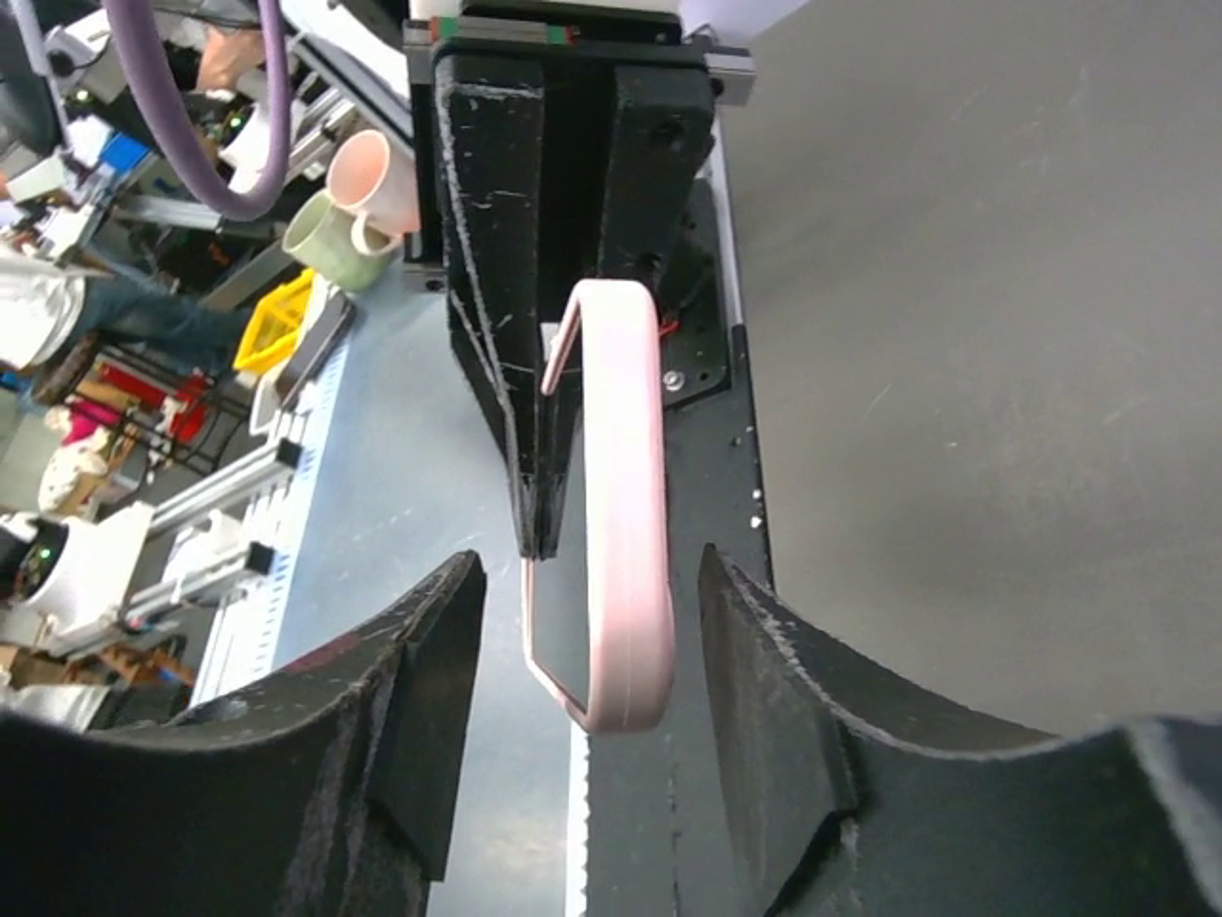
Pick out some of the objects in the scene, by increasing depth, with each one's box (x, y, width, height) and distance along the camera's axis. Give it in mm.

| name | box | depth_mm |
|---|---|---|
| green mug | [283, 191, 118, 101] | 801 |
| pink mug | [327, 130, 93, 126] | 815 |
| yellow plastic container | [233, 269, 82, 107] | 2775 |

